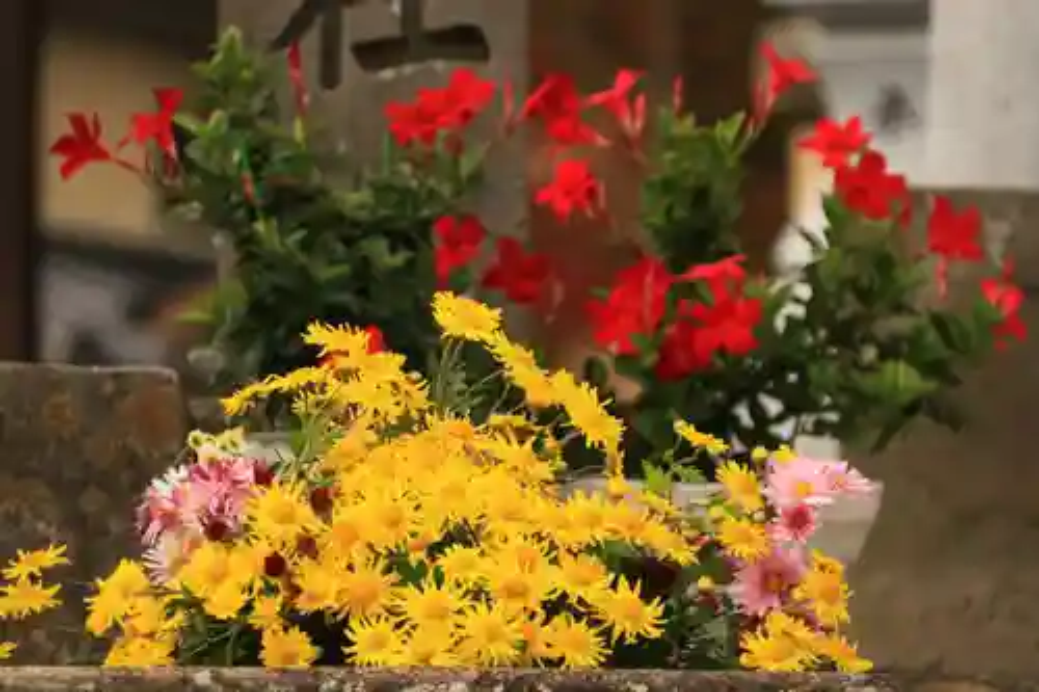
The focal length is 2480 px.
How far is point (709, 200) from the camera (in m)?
2.213
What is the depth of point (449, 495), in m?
1.435
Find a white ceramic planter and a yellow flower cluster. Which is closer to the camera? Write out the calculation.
White ceramic planter: pixel (826, 539), depth ≈ 200.4 cm
Yellow flower cluster: pixel (420, 526), depth ≈ 143.1 cm
Comparison: 143.1 < 200.4
Closer: yellow flower cluster
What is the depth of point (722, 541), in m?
1.491
